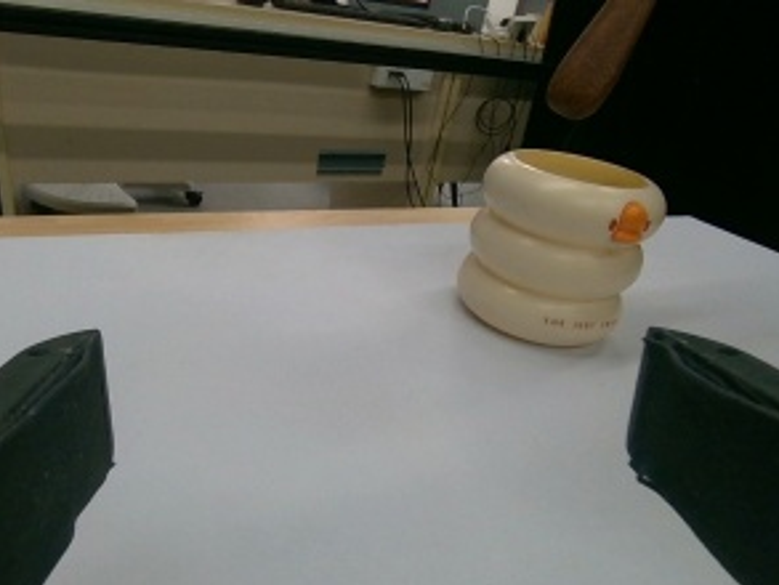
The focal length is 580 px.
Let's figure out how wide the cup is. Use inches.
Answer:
3.9 inches
